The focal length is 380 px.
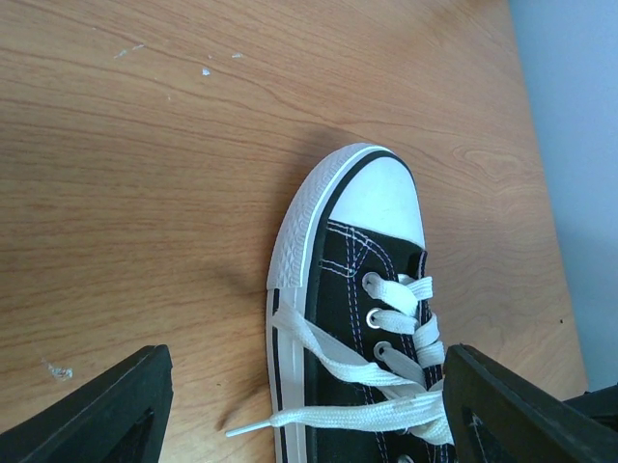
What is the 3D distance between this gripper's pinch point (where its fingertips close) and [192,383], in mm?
73

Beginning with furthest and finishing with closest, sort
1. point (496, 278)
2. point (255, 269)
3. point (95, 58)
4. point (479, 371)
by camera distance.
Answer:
point (496, 278)
point (255, 269)
point (95, 58)
point (479, 371)

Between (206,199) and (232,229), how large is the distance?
1.8cm

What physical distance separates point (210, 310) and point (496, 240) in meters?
0.34

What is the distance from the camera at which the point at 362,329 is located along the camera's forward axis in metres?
0.17

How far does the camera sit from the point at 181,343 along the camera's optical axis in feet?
0.48

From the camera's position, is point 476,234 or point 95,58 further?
point 476,234

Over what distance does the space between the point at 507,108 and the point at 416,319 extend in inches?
17.79

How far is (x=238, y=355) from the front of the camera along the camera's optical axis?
163 millimetres

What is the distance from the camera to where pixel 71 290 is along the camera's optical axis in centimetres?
12.5

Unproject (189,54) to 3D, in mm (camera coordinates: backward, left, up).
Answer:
(-173, 53, 83)

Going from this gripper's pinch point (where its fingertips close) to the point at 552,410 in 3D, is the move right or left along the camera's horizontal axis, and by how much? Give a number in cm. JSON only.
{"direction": "right", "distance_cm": 4.0}

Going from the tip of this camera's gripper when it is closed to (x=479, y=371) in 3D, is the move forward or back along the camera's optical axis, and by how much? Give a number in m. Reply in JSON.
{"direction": "back", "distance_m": 0.019}

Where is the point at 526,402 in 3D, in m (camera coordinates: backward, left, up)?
(-0.064, -0.038, -0.029)

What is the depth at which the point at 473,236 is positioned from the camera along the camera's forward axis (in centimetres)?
35.7

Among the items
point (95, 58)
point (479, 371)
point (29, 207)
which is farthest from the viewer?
point (95, 58)

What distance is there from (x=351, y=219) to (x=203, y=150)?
7.4 cm

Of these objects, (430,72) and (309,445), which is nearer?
(309,445)

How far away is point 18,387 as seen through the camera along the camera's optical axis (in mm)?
111

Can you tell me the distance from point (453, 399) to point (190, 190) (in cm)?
12.6

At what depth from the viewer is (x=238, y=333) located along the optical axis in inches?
6.51

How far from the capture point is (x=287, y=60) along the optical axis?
8.62 inches

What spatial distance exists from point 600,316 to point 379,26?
54.8 centimetres

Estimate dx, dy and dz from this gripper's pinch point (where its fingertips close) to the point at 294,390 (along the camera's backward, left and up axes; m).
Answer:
(-0.062, 0.005, -0.031)

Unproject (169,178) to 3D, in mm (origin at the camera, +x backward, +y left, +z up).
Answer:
(-156, 56, 23)

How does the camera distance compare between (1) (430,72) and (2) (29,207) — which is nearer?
(2) (29,207)

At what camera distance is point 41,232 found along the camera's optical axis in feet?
0.40
